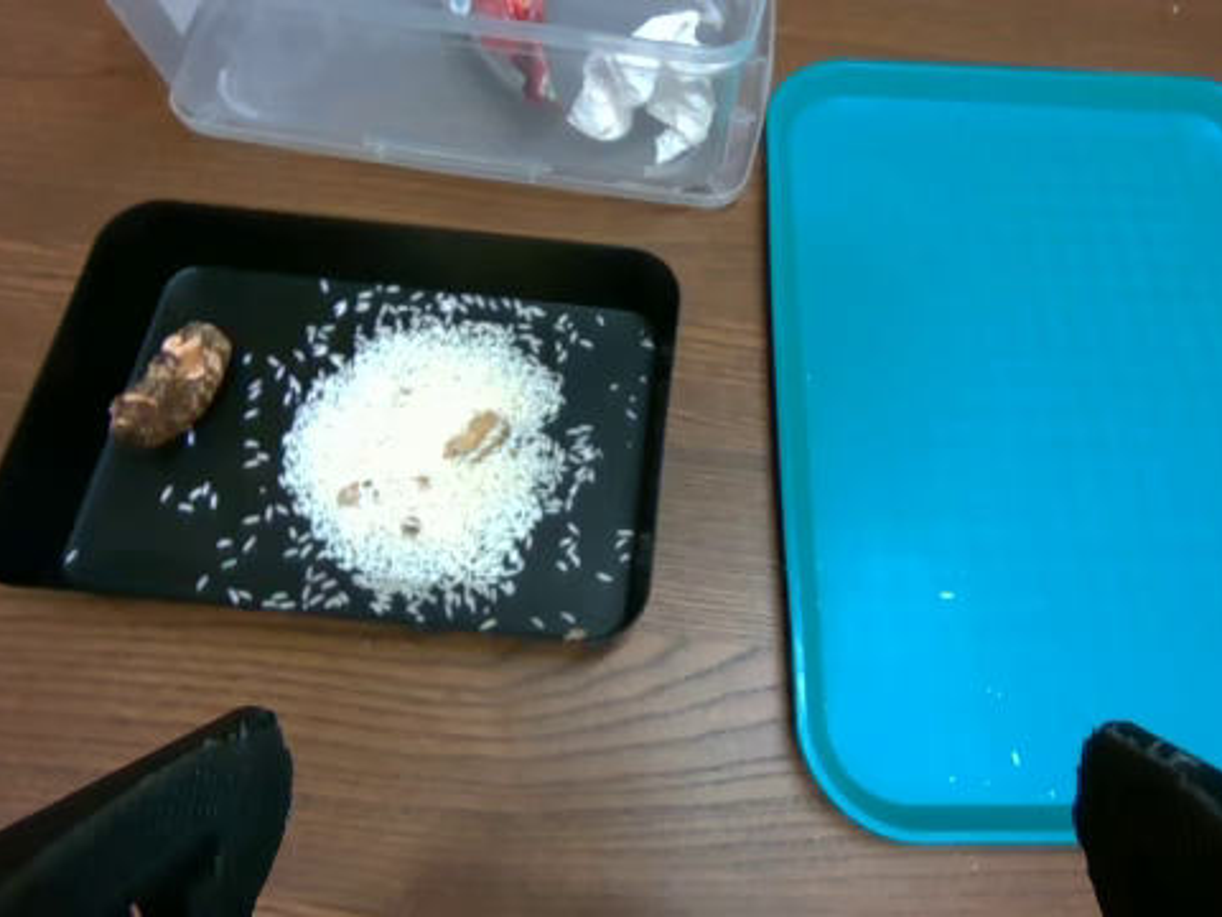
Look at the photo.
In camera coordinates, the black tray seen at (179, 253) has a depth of 40.1 cm.
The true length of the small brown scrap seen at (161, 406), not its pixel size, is 6.1 cm.
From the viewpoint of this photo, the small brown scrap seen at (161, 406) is 35.8 cm away.
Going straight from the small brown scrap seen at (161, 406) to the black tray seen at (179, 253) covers 9.1 cm.
